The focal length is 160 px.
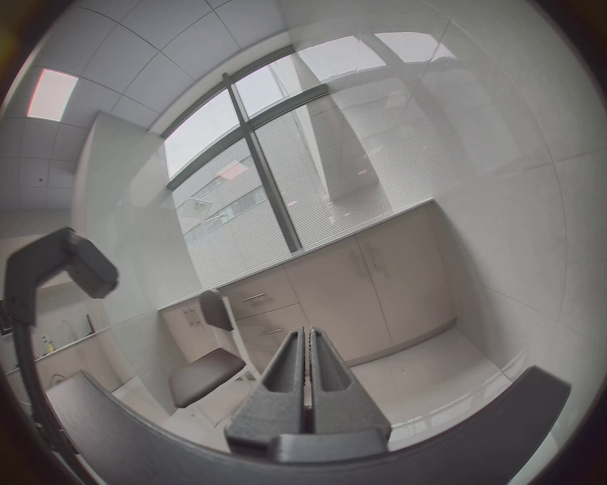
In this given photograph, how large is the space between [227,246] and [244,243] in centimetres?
20.2

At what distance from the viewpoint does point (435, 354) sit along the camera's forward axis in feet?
2.066

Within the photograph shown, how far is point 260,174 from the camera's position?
1.265 metres

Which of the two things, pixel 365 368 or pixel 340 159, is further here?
pixel 340 159

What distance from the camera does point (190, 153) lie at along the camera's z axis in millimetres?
1483

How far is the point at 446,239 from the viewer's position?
607mm

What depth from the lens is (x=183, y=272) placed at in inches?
55.58

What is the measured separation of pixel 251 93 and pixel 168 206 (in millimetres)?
1501

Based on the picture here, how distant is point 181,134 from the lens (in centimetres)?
149.6

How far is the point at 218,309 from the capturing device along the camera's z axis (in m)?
0.654

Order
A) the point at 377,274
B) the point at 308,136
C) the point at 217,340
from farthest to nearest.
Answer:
the point at 308,136, the point at 217,340, the point at 377,274

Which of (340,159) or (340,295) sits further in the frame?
(340,159)

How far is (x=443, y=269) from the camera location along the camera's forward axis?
62.8cm

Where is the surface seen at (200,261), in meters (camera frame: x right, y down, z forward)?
(-1.060, 0.200, 1.543)

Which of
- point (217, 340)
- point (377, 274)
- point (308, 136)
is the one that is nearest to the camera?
point (377, 274)

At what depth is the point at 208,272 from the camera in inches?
60.01

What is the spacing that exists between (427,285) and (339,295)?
43.1 cm

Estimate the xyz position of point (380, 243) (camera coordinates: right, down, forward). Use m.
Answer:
(0.346, 0.005, 0.689)

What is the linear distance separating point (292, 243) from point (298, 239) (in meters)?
0.072

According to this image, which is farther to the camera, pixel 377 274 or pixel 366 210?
pixel 366 210

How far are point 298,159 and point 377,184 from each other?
2.167 ft

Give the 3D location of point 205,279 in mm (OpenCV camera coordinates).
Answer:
(-1007, 391, 1542)

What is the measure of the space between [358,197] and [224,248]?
125.9cm
